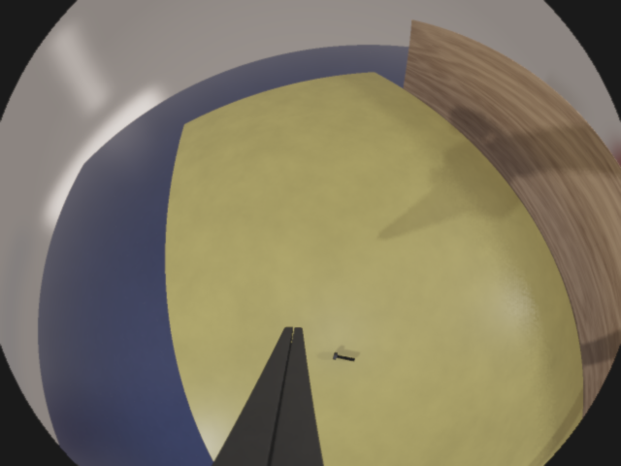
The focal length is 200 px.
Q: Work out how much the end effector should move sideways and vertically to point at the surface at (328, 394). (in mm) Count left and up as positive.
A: (-27, -95)
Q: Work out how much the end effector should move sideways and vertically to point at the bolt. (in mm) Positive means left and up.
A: (-40, -60)
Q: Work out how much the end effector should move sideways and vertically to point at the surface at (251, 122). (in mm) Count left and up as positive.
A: (109, 242)
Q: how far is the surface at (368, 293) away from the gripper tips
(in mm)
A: 101
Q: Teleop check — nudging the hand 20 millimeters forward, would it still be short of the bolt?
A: Yep
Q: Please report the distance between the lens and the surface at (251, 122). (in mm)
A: 358
